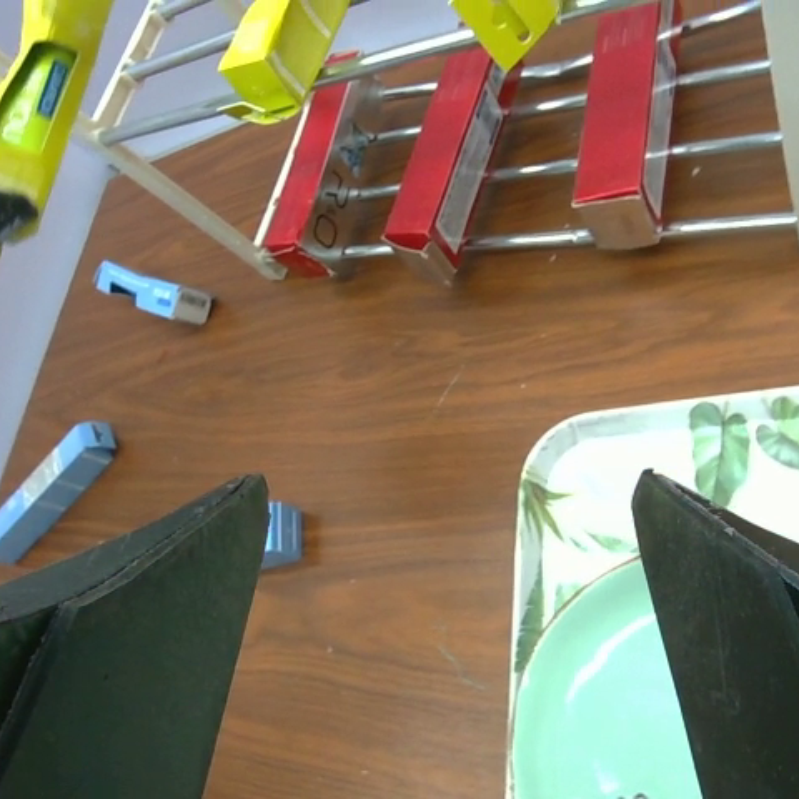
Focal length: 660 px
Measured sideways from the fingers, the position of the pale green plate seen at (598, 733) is 7.4 centimetres to the right.
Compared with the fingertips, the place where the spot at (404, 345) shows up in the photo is higher.
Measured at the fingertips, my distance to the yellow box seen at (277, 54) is 26.0 centimetres.
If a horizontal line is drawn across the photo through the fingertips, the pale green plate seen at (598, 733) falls below it.
